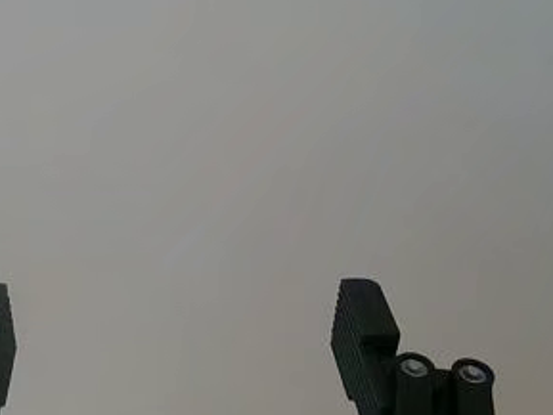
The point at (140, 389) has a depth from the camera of 19 inches.
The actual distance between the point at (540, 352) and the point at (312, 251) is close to 6 inches.
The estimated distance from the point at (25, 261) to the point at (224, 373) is 6 inches.
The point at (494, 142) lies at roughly 18 inches from the camera.
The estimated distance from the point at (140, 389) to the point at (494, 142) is 10 inches.
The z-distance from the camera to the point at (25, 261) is 18 inches.
